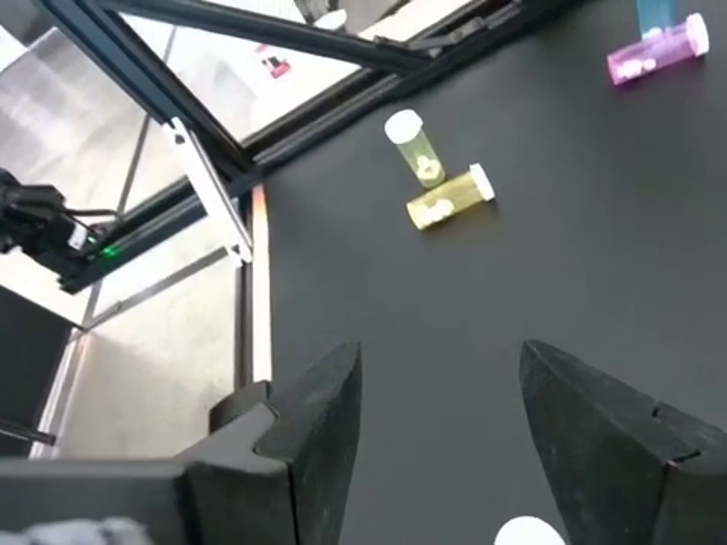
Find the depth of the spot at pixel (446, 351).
Approx. 31.4cm.
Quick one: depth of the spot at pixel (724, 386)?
Approx. 22.3cm.
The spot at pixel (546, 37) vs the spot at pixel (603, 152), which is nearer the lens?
The spot at pixel (603, 152).
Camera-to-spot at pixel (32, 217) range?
Approx. 55.1cm.
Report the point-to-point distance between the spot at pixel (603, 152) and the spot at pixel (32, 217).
Approx. 57.2cm.
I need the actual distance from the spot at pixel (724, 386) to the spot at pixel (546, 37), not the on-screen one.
Approx. 34.2cm.
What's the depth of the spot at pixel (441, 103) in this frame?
Approx. 45.7cm.
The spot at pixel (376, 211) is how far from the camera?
Approx. 42.2cm.
